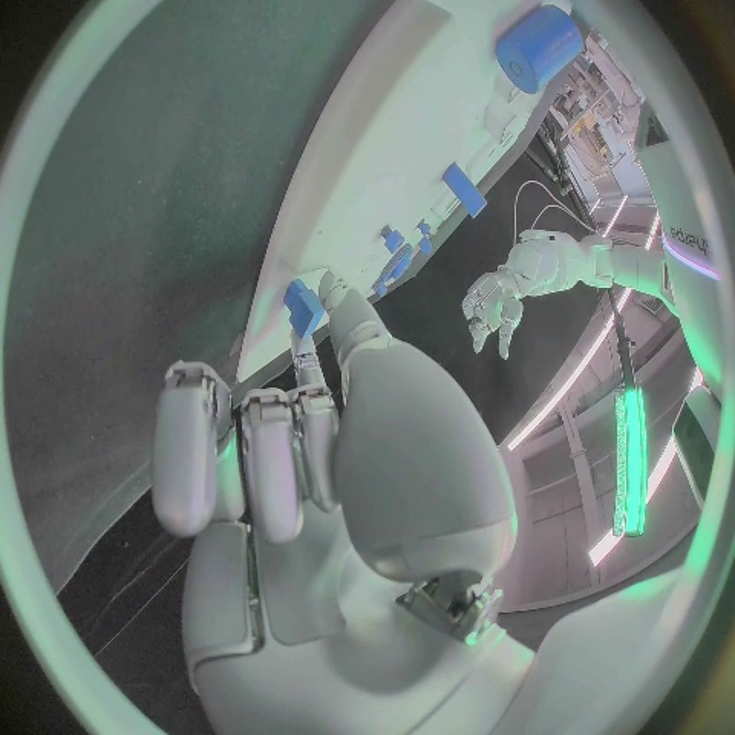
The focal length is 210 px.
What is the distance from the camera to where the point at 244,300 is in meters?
0.11

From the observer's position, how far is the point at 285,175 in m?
0.07

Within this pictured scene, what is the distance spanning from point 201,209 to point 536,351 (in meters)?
1.49

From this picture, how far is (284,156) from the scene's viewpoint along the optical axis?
5.9cm

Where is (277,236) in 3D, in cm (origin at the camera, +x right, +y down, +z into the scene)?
(-4.0, -5.1, 8.8)

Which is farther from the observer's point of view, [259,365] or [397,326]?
[397,326]

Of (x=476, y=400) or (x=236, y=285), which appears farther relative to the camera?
(x=476, y=400)

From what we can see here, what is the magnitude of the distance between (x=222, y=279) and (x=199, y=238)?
2.7 centimetres

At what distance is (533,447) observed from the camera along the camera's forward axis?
7.589 feet

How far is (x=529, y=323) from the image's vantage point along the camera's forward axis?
0.97 m

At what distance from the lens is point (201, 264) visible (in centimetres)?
6.5

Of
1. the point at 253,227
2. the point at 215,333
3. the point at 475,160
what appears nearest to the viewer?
the point at 253,227

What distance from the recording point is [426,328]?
41.40 inches

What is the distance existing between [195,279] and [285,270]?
0.05 m

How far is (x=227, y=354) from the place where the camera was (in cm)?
13.0

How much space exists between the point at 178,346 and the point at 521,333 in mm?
1393

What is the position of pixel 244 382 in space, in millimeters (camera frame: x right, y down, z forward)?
(-120, 12, 192)

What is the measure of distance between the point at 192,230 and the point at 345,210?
67 mm

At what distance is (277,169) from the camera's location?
2.43 inches

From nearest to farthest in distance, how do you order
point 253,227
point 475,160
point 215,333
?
point 253,227
point 215,333
point 475,160

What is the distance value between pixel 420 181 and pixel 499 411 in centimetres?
135.7

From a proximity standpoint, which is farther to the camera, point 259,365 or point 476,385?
point 476,385

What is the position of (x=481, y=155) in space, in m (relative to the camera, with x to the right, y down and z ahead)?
(0.146, -0.205, 0.173)
